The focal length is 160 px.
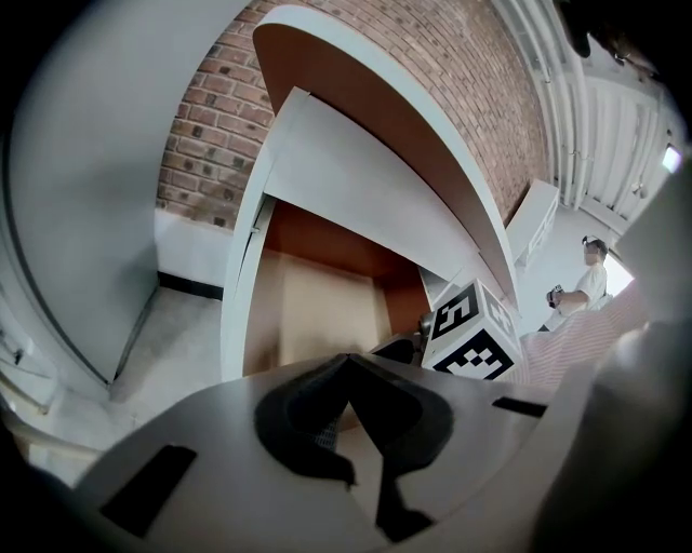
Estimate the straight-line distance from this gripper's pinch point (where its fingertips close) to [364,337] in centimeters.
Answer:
17.9

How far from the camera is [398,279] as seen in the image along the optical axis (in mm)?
338

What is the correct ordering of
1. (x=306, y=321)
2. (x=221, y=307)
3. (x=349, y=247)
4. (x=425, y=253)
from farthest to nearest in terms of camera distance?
1. (x=221, y=307)
2. (x=349, y=247)
3. (x=306, y=321)
4. (x=425, y=253)

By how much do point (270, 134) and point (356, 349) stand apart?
28.4 cm

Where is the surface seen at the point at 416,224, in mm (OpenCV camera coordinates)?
(78, -57, 161)

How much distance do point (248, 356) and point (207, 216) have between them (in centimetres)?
62.8

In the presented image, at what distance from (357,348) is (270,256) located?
202mm

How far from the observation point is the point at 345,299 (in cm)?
28.9

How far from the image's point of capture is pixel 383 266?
1.061 feet

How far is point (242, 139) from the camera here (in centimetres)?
39.5

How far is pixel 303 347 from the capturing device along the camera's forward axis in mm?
207

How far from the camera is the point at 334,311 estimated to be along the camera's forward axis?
0.263m

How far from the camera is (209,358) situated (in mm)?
512

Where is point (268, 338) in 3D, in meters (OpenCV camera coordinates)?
(-0.092, 0.076, 0.185)

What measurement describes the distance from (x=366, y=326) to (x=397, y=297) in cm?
9.6

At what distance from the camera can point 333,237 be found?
0.777 ft

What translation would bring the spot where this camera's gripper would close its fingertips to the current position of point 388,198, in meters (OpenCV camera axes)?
(0.032, -0.124, 0.024)

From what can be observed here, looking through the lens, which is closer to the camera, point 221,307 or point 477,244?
point 477,244

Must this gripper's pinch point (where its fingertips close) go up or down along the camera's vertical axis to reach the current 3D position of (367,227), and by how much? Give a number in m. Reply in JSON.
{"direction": "up", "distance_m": 0.101}

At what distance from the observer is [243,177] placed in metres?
0.473

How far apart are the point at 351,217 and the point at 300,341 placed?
0.169 m

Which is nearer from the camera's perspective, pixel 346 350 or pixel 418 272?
pixel 346 350

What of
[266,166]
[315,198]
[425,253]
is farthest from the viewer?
[425,253]

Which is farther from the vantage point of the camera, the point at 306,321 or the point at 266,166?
the point at 306,321

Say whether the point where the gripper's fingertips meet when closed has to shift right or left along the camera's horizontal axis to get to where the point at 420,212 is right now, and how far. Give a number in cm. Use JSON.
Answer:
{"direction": "right", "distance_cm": 6.9}

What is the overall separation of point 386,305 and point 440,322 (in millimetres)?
220

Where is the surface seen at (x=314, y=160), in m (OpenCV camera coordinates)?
(-0.021, -0.084, 0.101)
